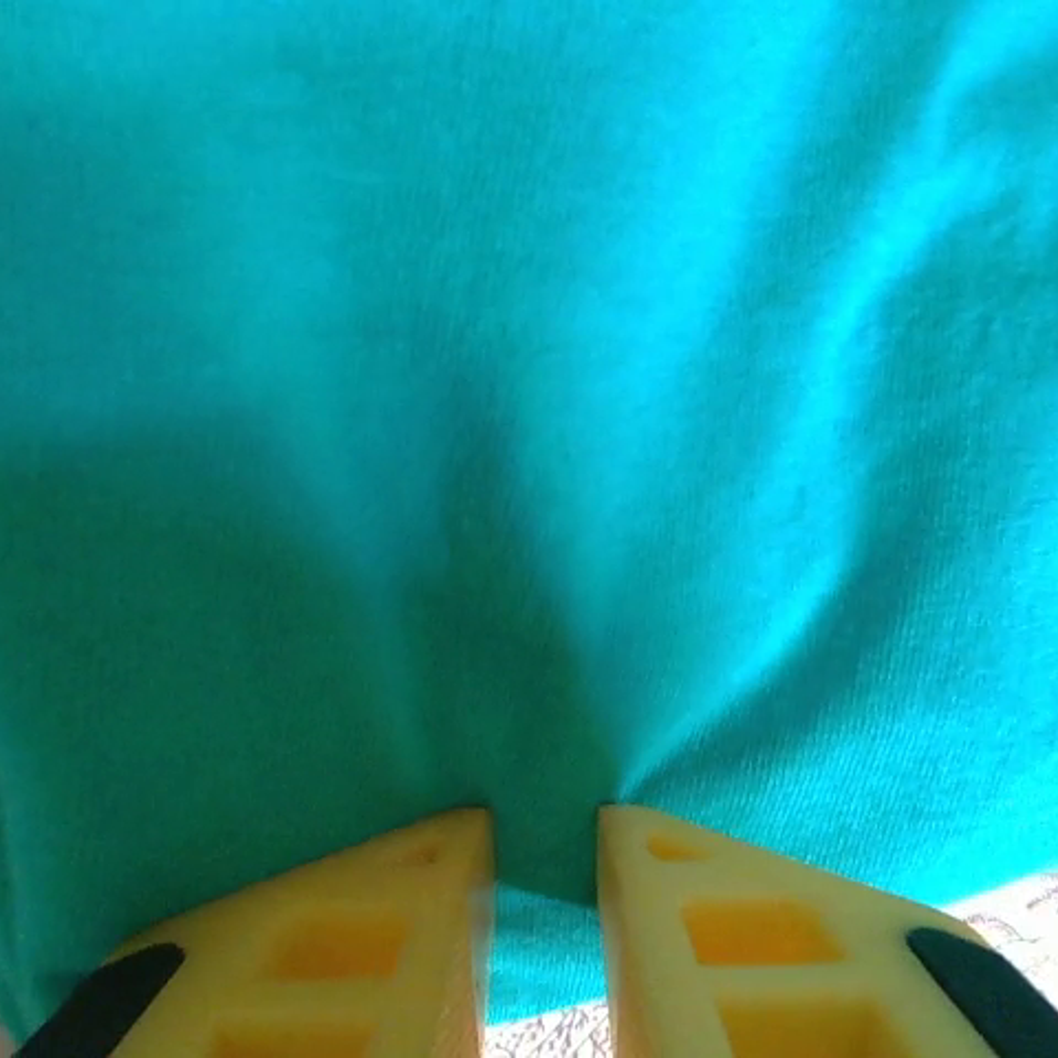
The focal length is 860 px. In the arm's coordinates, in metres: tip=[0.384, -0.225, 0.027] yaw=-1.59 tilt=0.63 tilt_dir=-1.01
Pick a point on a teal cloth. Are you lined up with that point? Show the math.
Teal cloth: pixel (380, 417)
Where the gripper would land if it went straight down: (534, 837)
Gap right in the image ≈ -0.014 m
Gap up in the image ≈ 0.047 m
Image right, in the arm's axes = (cos(yaw), sin(yaw)) = (cos(-1.59), sin(-1.59)) = (-0.019, -1.000)
Image up, in the arm's axes = (-sin(yaw), cos(yaw)) = (1.000, -0.019)
Move = gap right × image right + gap up × image up = -0.014 × (-0.019, -1.000) + 0.047 × (1.000, -0.019) = (0.047, 0.013) m
Goal = tip + move = (0.384, -0.225) + (0.047, 0.013) = (0.431, -0.212) m
Length of the move = √(0.047² + 0.013²) = 0.049 m
Lined up (within 0.02 m)? 0.049 ≥ 0.02, so no
